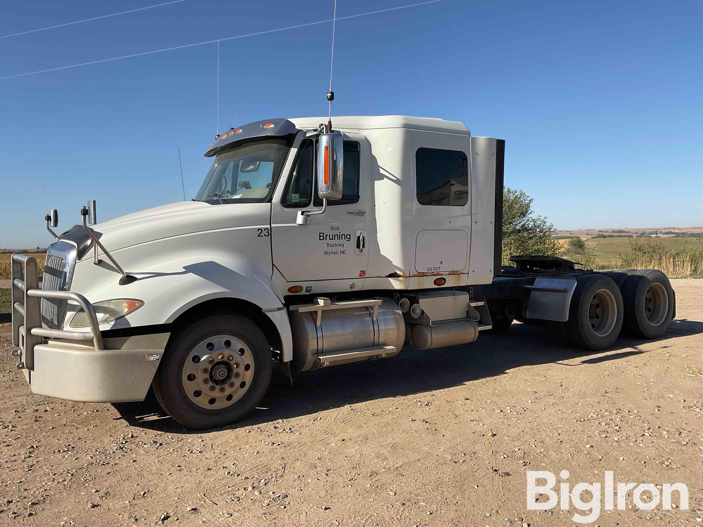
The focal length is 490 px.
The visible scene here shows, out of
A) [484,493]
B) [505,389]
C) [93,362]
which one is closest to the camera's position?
[484,493]

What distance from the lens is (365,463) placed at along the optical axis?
379cm

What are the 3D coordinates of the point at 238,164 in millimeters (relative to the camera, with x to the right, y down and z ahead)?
(-1266, -1104, 5500)

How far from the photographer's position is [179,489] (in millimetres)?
3377

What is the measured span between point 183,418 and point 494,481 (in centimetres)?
268

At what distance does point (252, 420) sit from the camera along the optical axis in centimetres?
475

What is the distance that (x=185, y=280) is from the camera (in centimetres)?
441

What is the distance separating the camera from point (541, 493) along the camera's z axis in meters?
3.31

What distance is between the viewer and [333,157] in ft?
16.0

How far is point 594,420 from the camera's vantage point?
4.62m

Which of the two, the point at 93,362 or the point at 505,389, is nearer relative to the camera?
the point at 93,362

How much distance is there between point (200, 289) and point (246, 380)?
99 centimetres

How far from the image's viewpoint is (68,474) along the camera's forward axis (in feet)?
11.7

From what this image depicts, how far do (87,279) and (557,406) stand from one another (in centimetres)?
470

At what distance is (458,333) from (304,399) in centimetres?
219

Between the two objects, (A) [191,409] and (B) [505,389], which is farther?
(B) [505,389]

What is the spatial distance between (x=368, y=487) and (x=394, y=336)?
96.9 inches

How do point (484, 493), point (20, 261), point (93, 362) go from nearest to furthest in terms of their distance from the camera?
point (484, 493) → point (93, 362) → point (20, 261)

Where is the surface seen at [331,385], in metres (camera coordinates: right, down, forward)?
(-0.24, 1.50, 6.01)

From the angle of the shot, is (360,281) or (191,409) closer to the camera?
(191,409)

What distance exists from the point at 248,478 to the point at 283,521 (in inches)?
25.6

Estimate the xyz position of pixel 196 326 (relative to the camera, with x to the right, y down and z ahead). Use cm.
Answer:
(-142, 57, 447)

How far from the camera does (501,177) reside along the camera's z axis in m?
6.64
